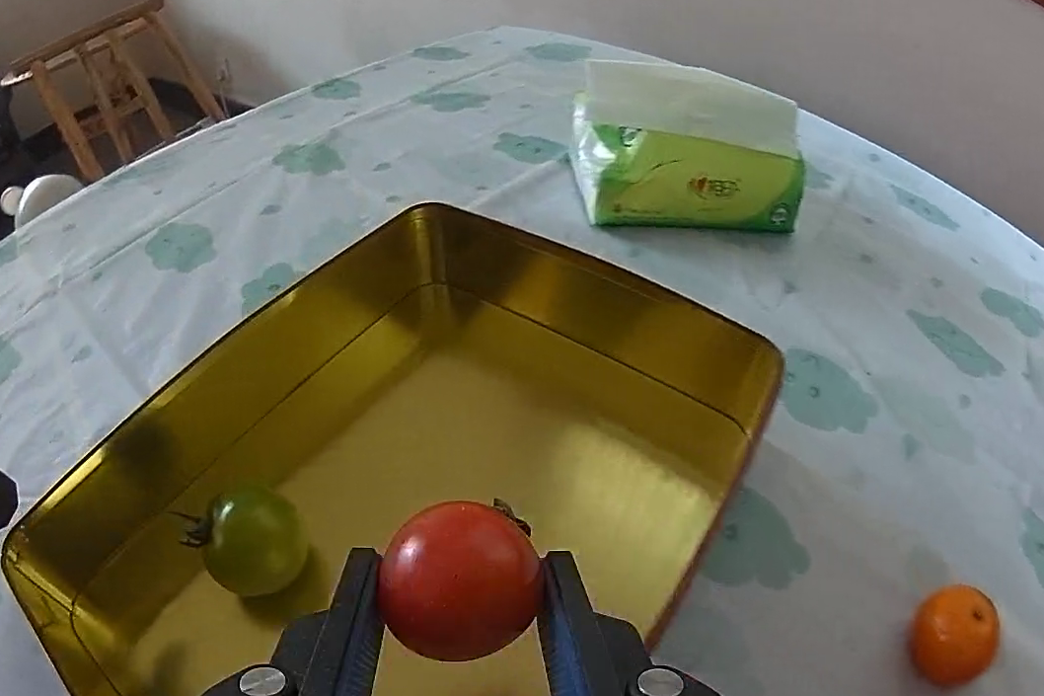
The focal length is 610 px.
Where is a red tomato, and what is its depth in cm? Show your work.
Pixel: (457, 576)
Edge pixels: (378, 581), (542, 581)
Span in pixels = 542 − 378 = 164 px
True span ≈ 3.0 cm
Depth = focal length × true span ÷ span in pixels = 610 × 3.0 ÷ 164 = 11.2 cm
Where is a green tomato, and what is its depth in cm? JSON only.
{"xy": [255, 553], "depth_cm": 18.1}
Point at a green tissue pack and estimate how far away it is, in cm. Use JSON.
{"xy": [671, 143], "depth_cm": 29.8}
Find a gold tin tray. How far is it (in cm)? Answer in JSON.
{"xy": [457, 357], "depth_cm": 27.0}
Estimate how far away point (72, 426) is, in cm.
25.6
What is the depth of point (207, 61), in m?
1.824
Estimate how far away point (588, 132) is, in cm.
32.2
